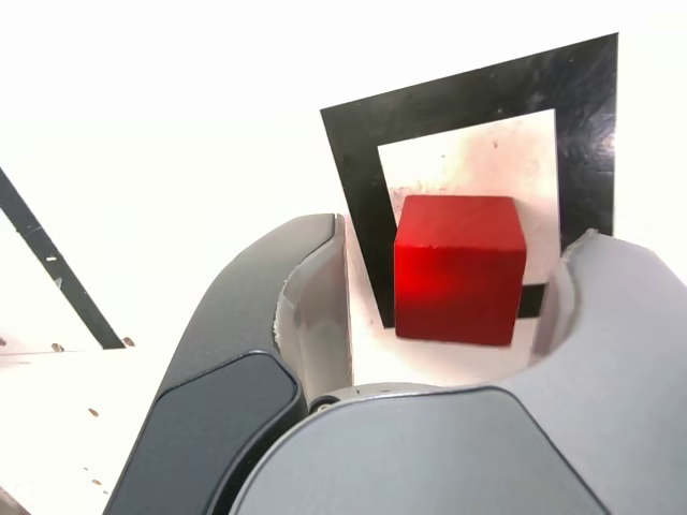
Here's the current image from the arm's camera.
camera range to pixel (541, 21): 13cm
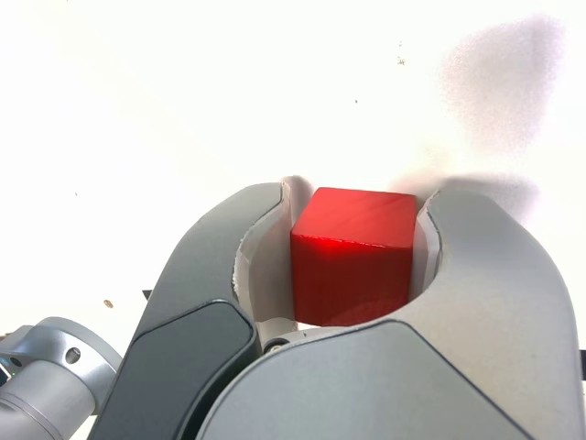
camera range to the red cube at (352, 267): 11cm
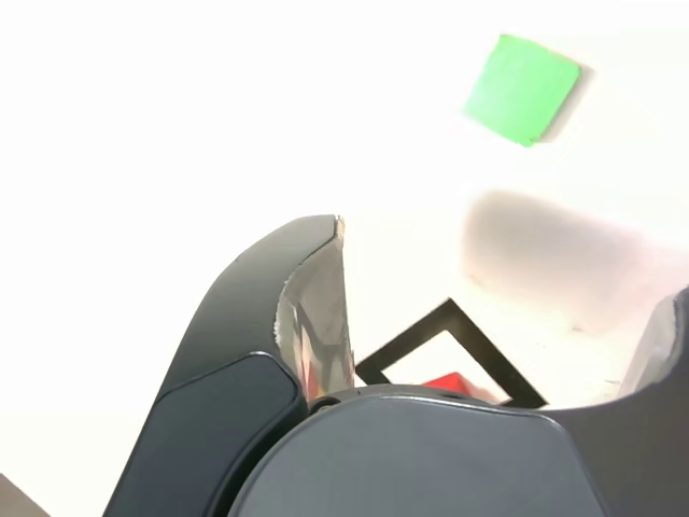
camera range to the green cube at (521, 88): 20cm
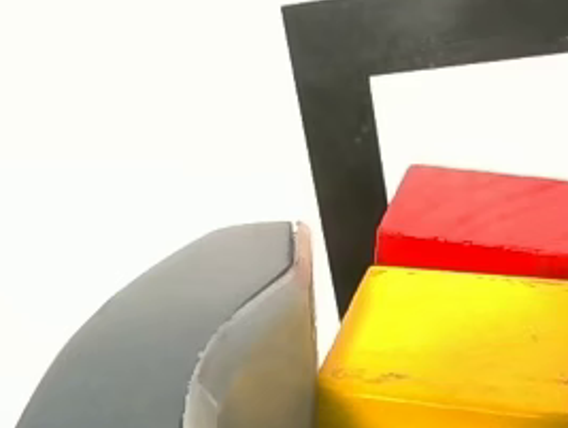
camera range to the red cube at (483, 224): 17cm
